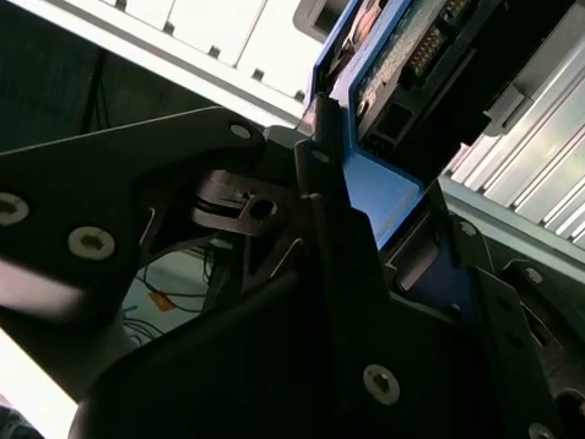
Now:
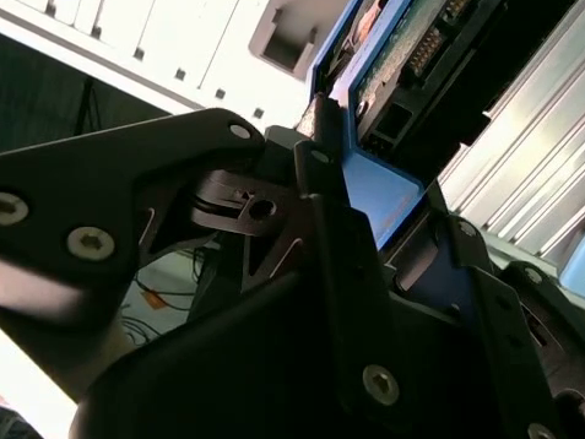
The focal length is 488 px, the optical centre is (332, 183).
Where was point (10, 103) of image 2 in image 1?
[14, 97]
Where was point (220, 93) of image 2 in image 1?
[257, 74]
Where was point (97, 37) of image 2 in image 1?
[122, 9]
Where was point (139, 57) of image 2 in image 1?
[168, 31]
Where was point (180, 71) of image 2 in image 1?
[214, 49]
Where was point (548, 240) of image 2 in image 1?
out of view
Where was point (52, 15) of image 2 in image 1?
out of view
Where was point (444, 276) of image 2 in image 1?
on the gripper
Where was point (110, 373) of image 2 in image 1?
on the gripper
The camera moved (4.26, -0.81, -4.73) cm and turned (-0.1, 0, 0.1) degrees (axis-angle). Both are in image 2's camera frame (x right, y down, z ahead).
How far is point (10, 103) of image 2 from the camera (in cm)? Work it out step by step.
Same point in image 1: (14, 97)
Lens distortion: small
With the camera's turn undone = (14, 97) rotated by (0.1, 0, -0.1) degrees = (14, 97)
Parallax in y = 97 - 103 = -6 px, too small to triangulate
Estimated depth ≈ 132.2 cm
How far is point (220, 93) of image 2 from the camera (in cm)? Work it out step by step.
Same point in image 1: (257, 74)
Lens distortion: small
With the camera's turn undone = (257, 74) rotated by (0.1, 0, -0.1) degrees = (257, 73)
Parallax in x = 257 - 220 = 37 px
Pixels from centre = 257 - 332 = -75 px
Depth = (focal length × move right - pixels from centre × move ahead) / parallax = (488 × 4.26 - (-75) × (-4.73)) / 37 = (2078.88 - 354.75) / 37 = 1724.13 / 37 = 46.6 cm
